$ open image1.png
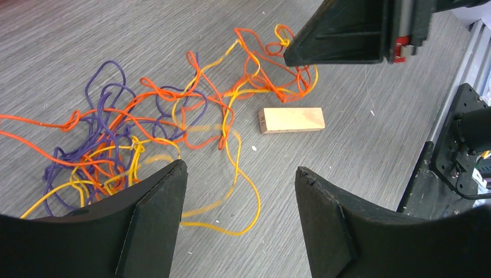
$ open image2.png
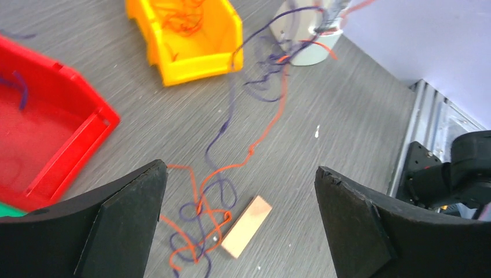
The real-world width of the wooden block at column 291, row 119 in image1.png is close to 26 millimetres.
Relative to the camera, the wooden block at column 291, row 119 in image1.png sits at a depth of 268 millimetres.
